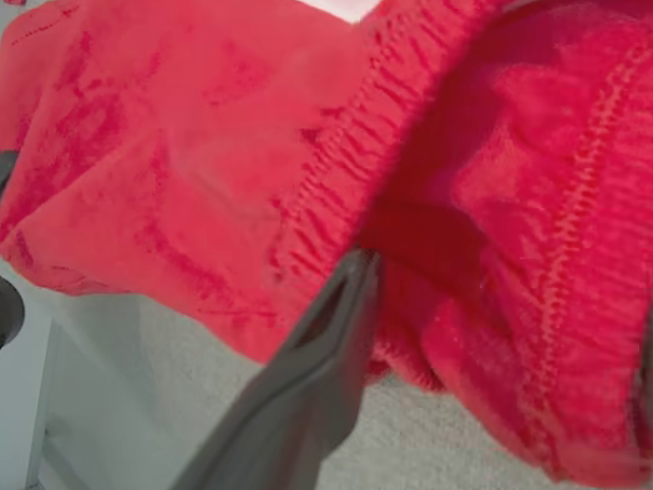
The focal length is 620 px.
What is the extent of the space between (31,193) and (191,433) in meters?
0.116

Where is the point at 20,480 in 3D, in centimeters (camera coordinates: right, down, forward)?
(-44.4, 35.1, 105.2)

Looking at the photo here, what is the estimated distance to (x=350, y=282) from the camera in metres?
0.097

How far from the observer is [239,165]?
0.170 metres

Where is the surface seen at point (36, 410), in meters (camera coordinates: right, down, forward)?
(-0.416, 0.244, 1.037)

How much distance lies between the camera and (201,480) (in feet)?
0.230

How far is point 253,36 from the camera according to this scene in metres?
0.183

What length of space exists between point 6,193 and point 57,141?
0.027 m

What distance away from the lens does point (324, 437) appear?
0.273 ft

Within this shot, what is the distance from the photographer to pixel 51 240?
23.6 cm

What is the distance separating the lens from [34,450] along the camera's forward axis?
3.451ft

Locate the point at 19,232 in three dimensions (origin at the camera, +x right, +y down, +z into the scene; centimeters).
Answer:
(-10.5, -0.5, 24.5)

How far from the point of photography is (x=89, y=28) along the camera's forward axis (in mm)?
250

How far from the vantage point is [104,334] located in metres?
0.352
